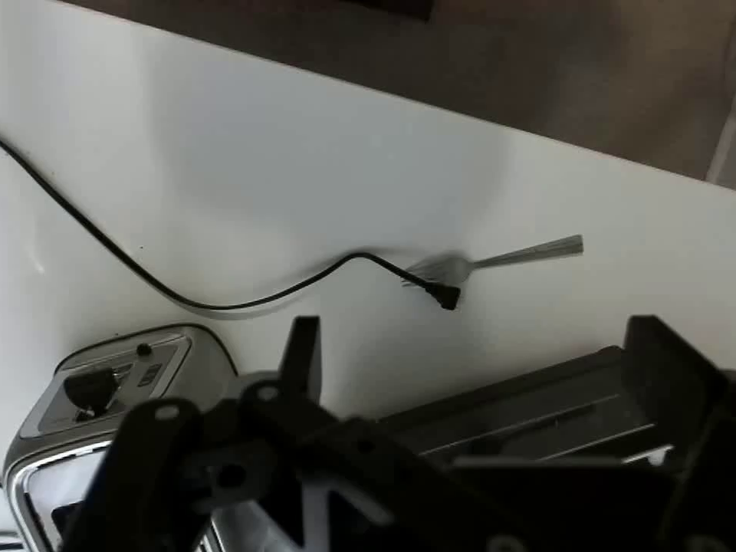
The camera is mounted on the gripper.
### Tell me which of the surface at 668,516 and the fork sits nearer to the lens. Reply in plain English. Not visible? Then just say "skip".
Of the surface at 668,516 and the fork, the one in front from the camera's view is the surface at 668,516.

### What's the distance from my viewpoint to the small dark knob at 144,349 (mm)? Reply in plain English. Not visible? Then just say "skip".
From the look of it, the small dark knob at 144,349 is 528 mm from the camera.

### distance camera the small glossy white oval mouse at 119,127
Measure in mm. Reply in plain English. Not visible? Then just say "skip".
skip

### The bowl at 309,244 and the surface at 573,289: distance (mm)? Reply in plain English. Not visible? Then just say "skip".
skip

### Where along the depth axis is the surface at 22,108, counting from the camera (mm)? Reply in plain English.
The camera's distance to the surface at 22,108 comes out to 520 mm.

